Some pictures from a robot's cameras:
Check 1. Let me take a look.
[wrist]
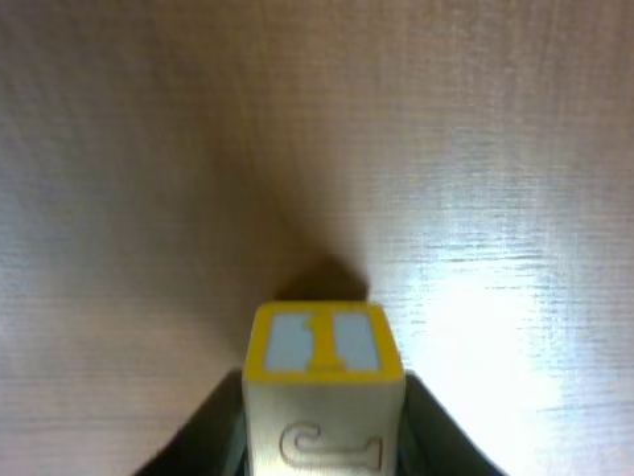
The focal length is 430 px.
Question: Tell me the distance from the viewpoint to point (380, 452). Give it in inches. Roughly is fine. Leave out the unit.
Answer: 3

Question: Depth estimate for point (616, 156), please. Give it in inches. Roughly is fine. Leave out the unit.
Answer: 4

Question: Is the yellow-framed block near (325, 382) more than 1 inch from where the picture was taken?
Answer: yes

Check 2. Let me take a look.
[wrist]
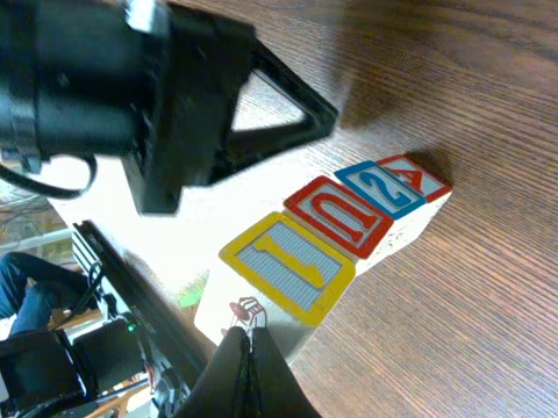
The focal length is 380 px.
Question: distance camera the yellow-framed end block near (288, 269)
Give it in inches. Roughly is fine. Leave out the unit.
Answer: 4

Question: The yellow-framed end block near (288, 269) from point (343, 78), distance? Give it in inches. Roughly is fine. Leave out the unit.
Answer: 5

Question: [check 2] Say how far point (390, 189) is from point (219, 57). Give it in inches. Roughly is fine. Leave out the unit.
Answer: 3

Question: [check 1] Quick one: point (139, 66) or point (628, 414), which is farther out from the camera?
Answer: point (628, 414)

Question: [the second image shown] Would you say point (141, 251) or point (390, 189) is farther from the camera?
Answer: point (141, 251)

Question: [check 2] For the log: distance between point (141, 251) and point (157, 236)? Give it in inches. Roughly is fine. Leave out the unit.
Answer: 2

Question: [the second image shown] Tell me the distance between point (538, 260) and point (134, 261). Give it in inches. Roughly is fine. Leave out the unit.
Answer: 15

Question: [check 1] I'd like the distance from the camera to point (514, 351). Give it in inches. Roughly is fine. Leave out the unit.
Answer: 5

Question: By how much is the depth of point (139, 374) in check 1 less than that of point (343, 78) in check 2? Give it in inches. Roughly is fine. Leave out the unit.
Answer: 3

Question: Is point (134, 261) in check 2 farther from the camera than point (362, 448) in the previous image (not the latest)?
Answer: yes

